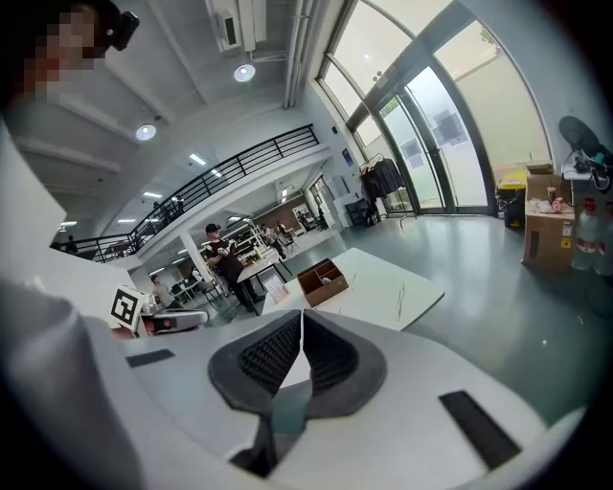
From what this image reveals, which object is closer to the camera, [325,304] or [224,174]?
[325,304]

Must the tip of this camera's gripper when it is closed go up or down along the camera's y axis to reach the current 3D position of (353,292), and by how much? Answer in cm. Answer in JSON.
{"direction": "down", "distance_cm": 15.8}

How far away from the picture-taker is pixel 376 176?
262.8 centimetres

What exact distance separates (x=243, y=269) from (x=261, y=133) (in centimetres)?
427.0

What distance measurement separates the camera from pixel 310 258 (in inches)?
143.45

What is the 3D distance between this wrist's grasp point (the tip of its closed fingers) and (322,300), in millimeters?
546

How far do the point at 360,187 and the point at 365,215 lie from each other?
0.81 m

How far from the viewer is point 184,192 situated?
3819 millimetres

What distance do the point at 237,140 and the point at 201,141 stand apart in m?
1.28

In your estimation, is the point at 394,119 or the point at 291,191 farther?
the point at 291,191

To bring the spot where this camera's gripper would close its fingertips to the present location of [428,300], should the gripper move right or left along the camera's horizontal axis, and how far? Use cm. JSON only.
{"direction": "right", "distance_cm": 37.3}

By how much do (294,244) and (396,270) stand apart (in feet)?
16.02

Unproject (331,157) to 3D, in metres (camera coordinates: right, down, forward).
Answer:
(0.851, -2.687, 4.173)

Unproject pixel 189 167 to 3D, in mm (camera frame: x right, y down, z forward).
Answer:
(-4499, -2915, 4353)

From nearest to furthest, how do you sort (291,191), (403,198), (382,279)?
(382,279) < (403,198) < (291,191)

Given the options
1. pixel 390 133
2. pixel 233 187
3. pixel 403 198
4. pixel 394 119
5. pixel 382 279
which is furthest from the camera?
pixel 233 187

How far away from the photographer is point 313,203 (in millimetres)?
5778

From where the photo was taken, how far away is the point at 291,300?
2.474 feet

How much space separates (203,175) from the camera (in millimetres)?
3725

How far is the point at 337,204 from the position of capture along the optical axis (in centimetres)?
452.2

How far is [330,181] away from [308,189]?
145.1 cm

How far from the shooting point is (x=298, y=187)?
5.60 metres

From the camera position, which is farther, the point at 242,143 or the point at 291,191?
the point at 291,191

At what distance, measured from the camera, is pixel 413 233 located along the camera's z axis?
84.46 inches

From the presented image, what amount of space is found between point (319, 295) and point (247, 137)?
520.1 cm

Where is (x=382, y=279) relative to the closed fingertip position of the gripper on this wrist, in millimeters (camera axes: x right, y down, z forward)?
(325, 103, 436)

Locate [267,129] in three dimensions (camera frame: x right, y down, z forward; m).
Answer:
(-1.207, -3.637, 3.915)
